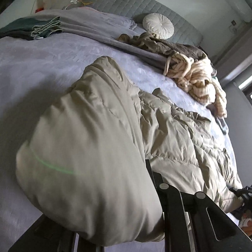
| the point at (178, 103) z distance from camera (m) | 0.443 |
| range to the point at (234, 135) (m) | 0.855 |
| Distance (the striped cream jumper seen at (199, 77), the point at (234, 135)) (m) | 0.879 |
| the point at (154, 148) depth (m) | 0.160 |
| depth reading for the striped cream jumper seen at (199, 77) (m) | 0.515 |
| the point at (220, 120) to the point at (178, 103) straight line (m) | 0.450 |
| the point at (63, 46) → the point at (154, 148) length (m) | 0.442 |
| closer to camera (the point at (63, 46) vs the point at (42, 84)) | point at (42, 84) |
